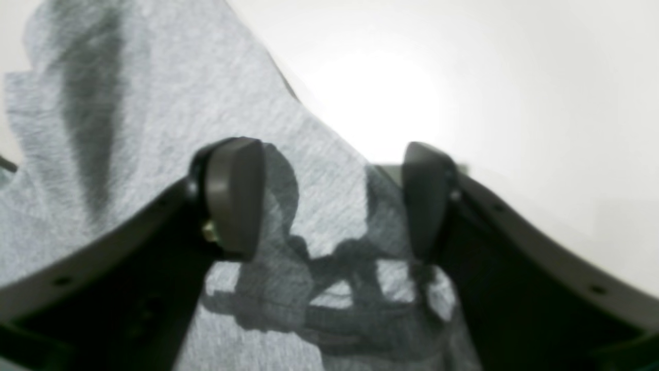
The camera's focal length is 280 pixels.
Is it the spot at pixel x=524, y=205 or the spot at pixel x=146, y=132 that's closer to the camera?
The spot at pixel x=524, y=205.
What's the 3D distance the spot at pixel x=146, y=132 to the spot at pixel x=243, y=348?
12 cm.
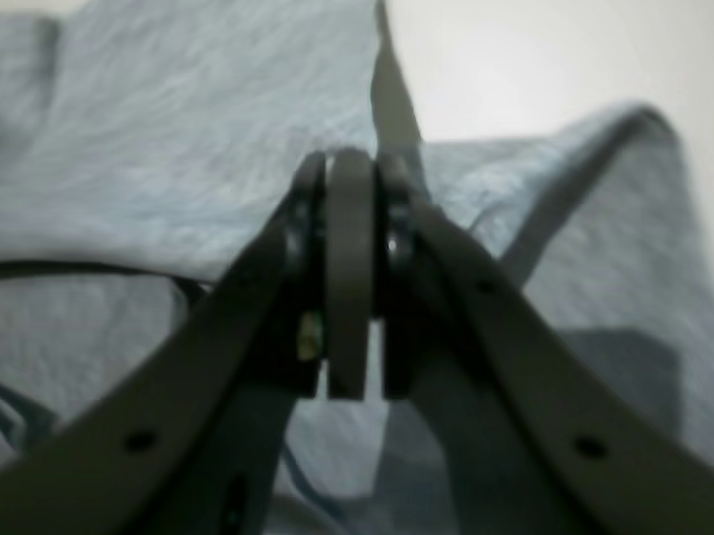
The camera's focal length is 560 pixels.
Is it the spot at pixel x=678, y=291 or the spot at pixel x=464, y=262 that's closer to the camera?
The spot at pixel x=464, y=262.
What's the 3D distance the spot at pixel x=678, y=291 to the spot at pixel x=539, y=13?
9 cm.
